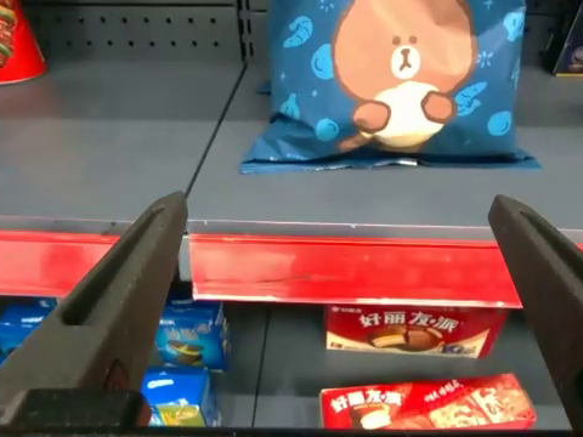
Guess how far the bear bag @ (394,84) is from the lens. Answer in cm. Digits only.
26.6
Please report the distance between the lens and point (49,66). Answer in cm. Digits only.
46.4
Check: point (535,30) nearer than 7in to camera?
no
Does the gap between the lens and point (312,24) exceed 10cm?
yes
